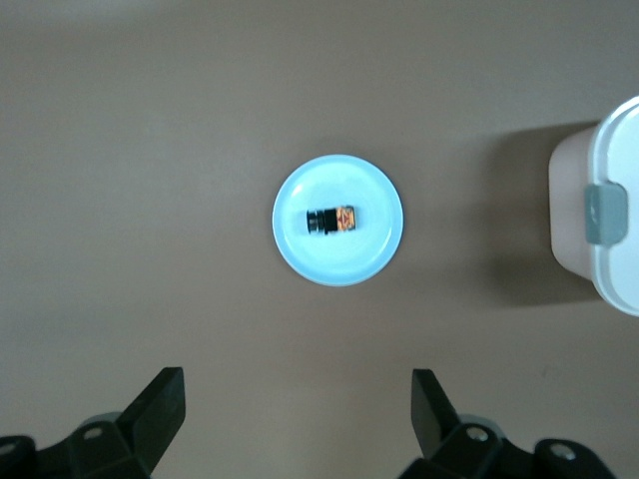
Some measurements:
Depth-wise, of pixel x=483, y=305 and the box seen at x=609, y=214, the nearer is the box seen at x=609, y=214.
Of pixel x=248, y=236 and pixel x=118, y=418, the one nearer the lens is pixel x=118, y=418.
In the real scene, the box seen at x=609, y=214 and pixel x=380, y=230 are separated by 0.27 m, point to point.
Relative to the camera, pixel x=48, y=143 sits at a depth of 0.57 m.
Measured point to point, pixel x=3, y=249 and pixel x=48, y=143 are 0.18 m apart.
